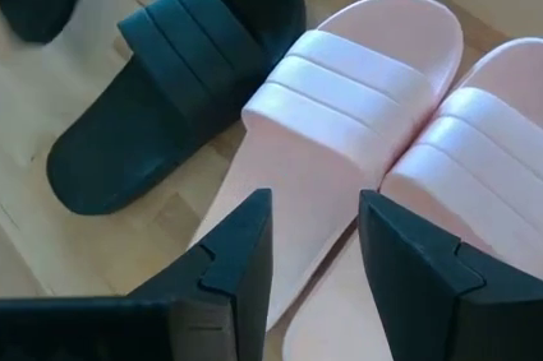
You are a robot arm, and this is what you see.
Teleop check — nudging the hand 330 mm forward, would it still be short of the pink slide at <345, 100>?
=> no
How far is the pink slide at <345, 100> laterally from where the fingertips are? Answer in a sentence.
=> It comes to 23 mm right.
